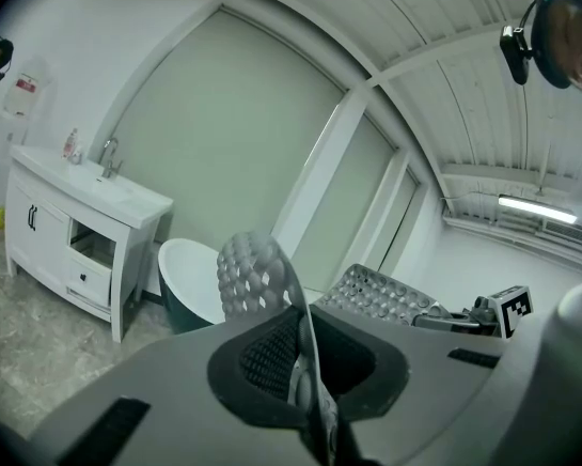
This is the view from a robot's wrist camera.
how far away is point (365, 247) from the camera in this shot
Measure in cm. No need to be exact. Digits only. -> 173
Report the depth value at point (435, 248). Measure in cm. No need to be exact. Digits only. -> 265
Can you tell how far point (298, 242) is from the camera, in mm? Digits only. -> 1396
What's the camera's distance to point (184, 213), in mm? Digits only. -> 1108
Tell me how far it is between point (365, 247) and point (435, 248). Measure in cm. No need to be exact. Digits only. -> 234
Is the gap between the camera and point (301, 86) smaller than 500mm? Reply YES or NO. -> NO
